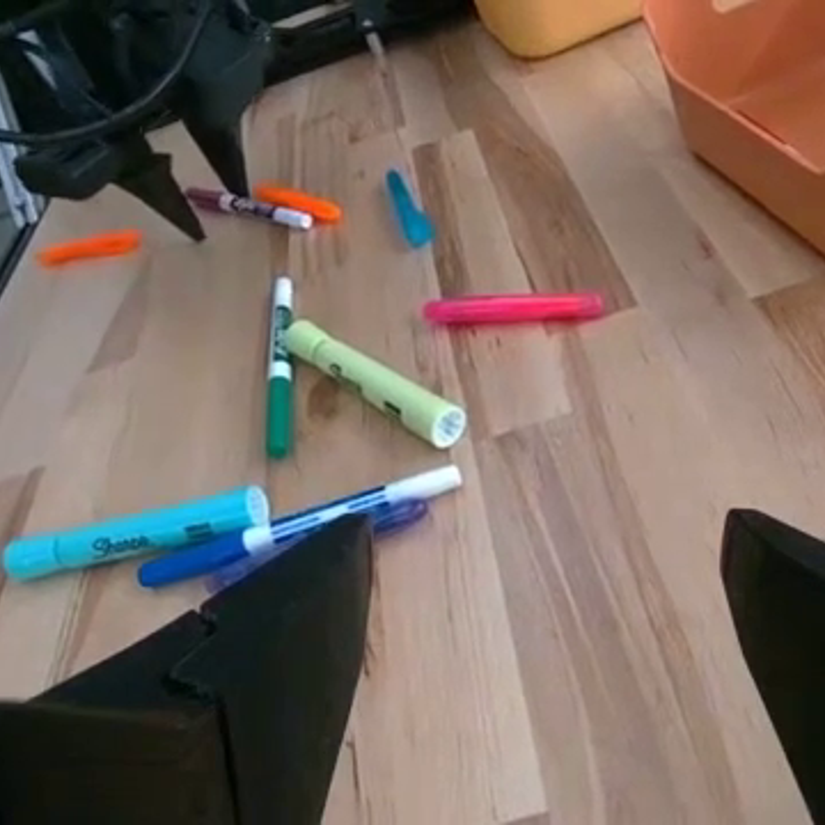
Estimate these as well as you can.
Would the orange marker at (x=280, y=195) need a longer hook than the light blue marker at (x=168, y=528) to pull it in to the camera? Yes.
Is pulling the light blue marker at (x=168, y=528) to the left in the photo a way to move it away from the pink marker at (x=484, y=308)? Yes.
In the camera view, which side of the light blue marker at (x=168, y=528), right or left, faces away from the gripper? Left.
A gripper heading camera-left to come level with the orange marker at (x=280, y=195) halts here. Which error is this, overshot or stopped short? Stopped short.
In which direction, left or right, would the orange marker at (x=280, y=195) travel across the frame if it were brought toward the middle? Right.
